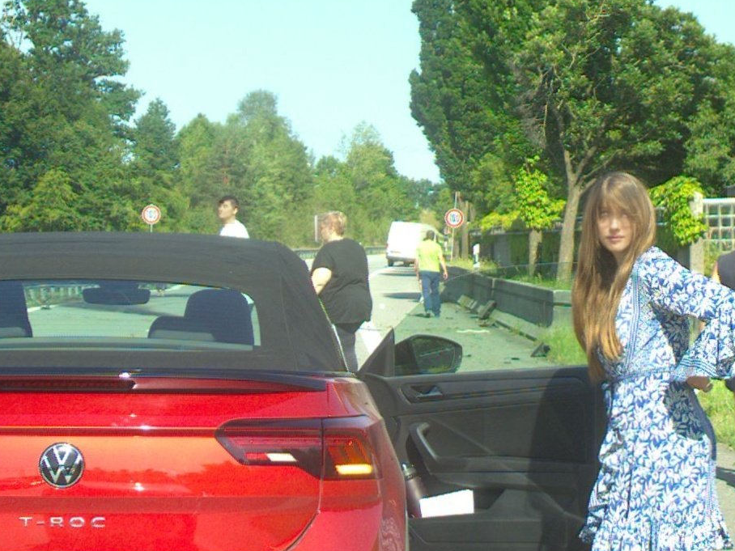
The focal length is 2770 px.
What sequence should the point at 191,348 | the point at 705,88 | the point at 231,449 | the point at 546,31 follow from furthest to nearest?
the point at 546,31
the point at 705,88
the point at 191,348
the point at 231,449

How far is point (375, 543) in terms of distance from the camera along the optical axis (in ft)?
22.7

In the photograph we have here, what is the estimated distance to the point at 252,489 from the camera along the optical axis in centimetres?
683

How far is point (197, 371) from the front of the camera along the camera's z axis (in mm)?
6969

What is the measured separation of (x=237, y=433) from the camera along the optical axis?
684 cm

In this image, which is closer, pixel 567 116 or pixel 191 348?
pixel 191 348

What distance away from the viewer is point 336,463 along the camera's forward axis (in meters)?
6.86

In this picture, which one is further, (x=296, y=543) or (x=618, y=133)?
(x=618, y=133)

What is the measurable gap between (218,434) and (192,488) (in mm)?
152

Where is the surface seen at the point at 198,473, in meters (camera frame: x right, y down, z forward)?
(-0.42, 0.49, 6.83)

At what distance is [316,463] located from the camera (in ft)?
22.6

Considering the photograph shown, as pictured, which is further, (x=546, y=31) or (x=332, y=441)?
(x=546, y=31)

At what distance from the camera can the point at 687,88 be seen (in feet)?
174

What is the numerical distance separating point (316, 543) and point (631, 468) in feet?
4.97

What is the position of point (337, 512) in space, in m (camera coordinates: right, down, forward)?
(-0.08, 0.58, 6.86)

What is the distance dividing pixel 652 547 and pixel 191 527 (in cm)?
176

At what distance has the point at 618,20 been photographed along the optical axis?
5384 centimetres

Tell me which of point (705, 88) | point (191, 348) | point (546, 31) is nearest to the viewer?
point (191, 348)

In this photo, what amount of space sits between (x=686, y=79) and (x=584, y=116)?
243cm

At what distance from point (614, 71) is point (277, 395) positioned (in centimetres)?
4864

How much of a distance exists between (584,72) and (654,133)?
7.34ft

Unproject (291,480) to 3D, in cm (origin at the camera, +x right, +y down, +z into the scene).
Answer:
(-19, 50, 687)

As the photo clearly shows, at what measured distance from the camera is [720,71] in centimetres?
5375
